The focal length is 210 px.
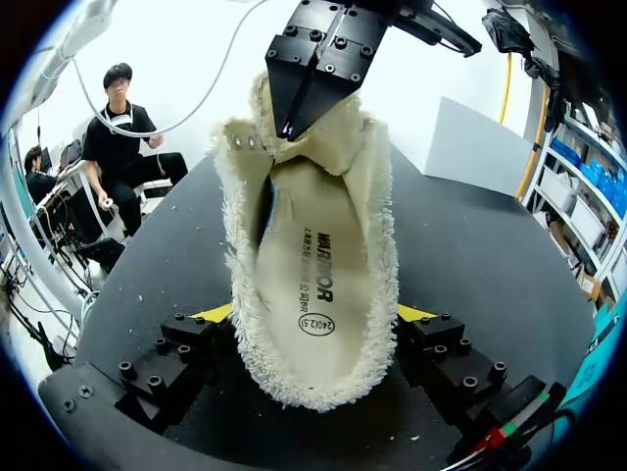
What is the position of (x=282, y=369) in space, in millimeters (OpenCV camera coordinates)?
(-12, 49, 63)

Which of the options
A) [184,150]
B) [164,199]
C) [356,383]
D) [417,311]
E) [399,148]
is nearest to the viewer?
[356,383]

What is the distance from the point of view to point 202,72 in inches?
40.21

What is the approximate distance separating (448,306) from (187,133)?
1.889m

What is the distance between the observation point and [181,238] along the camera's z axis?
0.533ft

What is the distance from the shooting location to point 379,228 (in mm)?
91

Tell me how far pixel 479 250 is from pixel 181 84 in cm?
190.8

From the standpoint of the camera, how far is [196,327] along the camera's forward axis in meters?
0.065

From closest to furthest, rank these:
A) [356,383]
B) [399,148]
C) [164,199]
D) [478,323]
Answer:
[356,383]
[478,323]
[164,199]
[399,148]

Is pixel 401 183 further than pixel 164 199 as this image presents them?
Yes

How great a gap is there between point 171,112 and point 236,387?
1.921 m

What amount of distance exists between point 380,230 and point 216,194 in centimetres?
20.0

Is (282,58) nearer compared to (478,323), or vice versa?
(282,58)

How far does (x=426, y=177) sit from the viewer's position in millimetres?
298

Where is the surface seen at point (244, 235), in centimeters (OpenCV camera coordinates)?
(-3.0, 0.1, 8.5)

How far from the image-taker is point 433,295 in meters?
0.131

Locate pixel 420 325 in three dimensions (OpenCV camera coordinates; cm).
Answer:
(4.2, 3.6, 6.8)

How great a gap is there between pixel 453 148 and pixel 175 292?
1.329 ft

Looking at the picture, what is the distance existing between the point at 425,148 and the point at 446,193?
9.0cm

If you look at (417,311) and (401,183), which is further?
(401,183)

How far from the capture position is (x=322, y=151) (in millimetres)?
130

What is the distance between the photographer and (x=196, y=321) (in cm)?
7.0

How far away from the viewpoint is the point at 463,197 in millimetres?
259
